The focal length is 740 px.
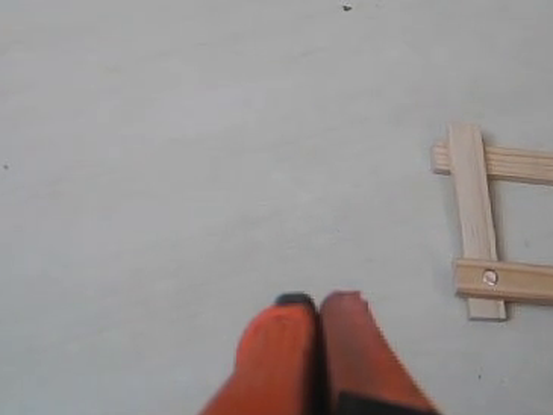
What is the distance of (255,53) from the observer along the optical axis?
1.492 feet

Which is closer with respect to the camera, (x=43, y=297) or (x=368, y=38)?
(x=43, y=297)

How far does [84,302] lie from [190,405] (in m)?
0.070

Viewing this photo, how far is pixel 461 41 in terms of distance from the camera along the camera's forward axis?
485 millimetres

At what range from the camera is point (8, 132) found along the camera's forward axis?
40.4cm

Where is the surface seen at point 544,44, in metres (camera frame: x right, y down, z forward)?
(0.182, -0.110, 0.493)

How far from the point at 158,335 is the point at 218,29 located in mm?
199

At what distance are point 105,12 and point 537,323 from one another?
30.7 cm

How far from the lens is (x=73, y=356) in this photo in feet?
1.149

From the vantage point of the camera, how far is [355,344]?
98mm

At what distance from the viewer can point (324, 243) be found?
1.298 ft

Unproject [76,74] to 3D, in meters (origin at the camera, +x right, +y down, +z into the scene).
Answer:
(-0.114, -0.076, 0.429)

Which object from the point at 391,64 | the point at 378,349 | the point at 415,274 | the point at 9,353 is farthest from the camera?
the point at 391,64

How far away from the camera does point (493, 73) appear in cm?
47.4

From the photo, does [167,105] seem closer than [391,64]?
Yes

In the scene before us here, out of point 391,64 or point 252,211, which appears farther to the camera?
point 391,64

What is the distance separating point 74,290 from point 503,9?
0.340 metres

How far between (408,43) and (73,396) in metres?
0.292

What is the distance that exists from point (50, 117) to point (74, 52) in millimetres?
49

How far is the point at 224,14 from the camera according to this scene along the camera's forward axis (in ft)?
1.536

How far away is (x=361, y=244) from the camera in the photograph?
1.306 feet

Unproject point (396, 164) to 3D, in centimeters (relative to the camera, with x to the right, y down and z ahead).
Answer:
(6.9, -2.5, 42.7)

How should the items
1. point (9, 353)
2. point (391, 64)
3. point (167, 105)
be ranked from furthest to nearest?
point (391, 64) > point (167, 105) > point (9, 353)
